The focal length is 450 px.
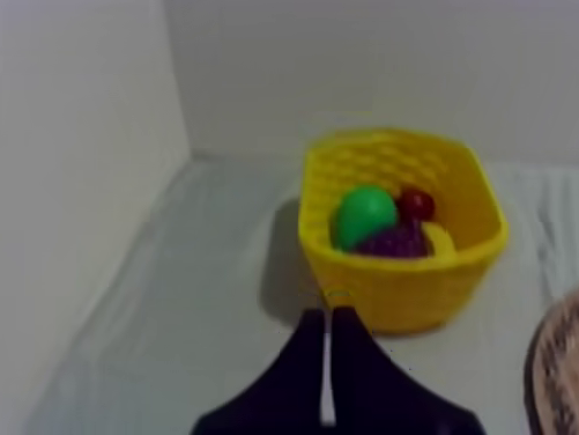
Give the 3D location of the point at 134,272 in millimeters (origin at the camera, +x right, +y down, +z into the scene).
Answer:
(-207, 72, 569)

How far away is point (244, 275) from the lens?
0.54m

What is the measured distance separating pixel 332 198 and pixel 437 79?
0.870 feet

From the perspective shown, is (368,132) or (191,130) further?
(191,130)

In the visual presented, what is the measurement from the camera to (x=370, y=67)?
63.3 cm

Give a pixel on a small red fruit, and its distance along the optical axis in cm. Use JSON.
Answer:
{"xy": [416, 204], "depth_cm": 52.3}

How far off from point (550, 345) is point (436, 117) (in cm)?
39.8

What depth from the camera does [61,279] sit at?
1.536ft

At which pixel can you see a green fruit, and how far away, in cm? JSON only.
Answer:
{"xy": [364, 215], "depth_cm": 49.7}

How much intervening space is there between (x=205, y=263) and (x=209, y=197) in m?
0.15

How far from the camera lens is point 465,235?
0.47 meters

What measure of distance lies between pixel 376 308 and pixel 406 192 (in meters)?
0.19

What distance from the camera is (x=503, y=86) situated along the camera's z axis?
1.952 feet

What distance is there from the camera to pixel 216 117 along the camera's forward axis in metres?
0.74

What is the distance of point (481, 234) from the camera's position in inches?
16.70

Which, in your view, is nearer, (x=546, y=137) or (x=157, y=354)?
(x=157, y=354)

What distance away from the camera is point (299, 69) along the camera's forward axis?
660mm

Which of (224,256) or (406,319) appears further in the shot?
(224,256)

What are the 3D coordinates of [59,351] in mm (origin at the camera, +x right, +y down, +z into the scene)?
(-270, 154, 456)
